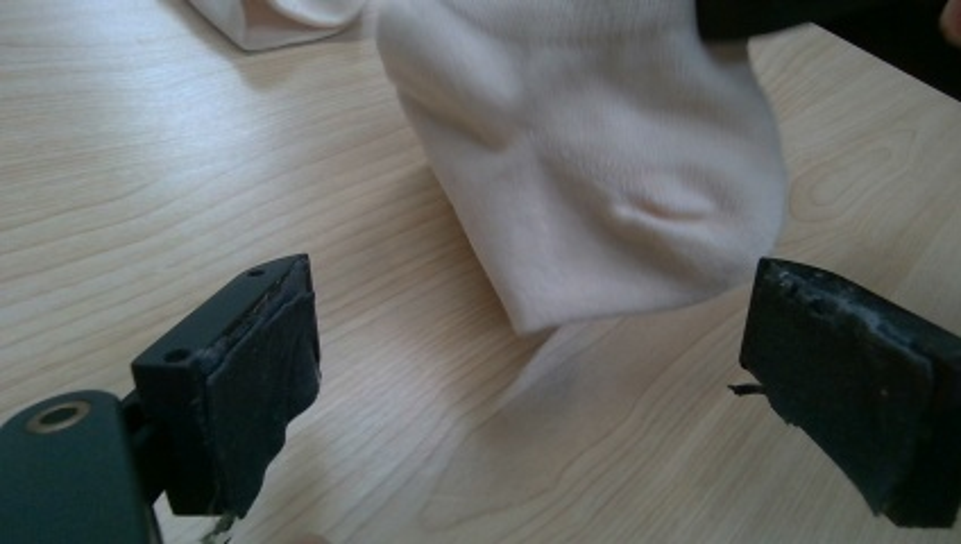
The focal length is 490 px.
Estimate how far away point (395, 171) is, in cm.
18.0
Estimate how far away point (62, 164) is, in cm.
14.9
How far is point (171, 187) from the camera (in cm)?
15.2
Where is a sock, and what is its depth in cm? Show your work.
Location: (592, 121)
Endpoints: (437, 170), (769, 112)
Size in the image = √((769 − 437)² + (170 − 112)²) = 337 px
Actual size ≈ 7.3 cm
Depth = focal length × actual size / size in the image = 490 × 7.3 / 337 = 10.6 cm
